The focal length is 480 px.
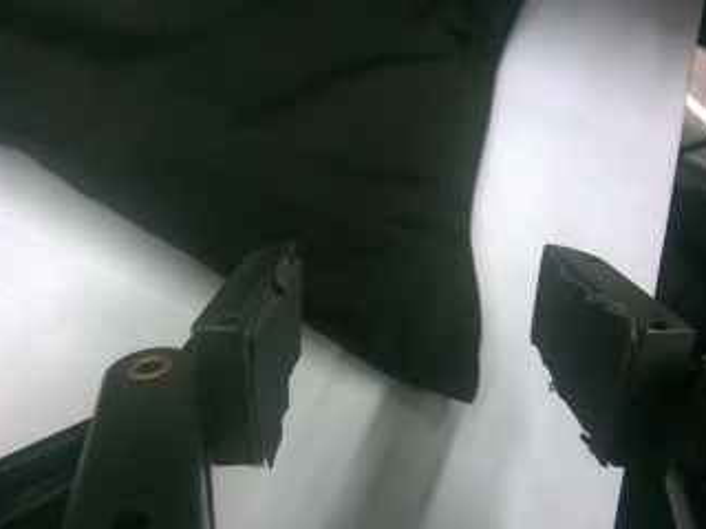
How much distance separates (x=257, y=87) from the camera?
6.53 inches

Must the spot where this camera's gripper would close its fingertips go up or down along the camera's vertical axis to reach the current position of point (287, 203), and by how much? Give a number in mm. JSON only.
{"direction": "up", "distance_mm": 25}

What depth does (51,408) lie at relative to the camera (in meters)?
0.119

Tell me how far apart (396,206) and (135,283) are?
0.256 ft

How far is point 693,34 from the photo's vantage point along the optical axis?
0.225m

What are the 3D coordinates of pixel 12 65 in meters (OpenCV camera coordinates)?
(-0.104, -0.061, 0.150)

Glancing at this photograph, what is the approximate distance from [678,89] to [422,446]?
0.195 metres

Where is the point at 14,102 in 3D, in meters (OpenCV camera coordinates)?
(-0.098, -0.047, 0.142)

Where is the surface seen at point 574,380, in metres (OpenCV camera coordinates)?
(0.039, 0.021, 0.083)

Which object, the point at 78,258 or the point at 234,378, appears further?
the point at 78,258

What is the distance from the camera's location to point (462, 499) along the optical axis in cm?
11.9

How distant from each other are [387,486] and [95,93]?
143 millimetres

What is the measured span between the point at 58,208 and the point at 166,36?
73 mm

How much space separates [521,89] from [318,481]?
16.3cm

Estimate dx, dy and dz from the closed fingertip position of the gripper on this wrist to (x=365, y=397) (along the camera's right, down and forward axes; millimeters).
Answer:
(-12, 28, 14)

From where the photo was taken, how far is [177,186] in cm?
13.6

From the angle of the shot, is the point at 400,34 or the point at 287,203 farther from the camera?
the point at 400,34

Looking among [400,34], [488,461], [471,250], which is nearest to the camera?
[488,461]

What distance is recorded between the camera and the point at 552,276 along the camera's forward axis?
0.093 metres

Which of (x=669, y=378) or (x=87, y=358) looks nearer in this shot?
(x=669, y=378)

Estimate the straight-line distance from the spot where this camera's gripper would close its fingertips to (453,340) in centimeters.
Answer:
2.9

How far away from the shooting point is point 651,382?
0.068 metres

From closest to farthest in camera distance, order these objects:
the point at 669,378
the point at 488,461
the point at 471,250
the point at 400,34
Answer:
the point at 669,378 < the point at 488,461 < the point at 471,250 < the point at 400,34

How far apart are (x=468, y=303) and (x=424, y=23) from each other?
0.119 m

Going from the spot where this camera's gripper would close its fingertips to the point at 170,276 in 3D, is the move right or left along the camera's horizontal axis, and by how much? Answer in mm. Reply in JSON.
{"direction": "left", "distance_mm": 63}

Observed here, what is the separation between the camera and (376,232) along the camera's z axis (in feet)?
0.458

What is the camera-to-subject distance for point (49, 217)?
0.140 m
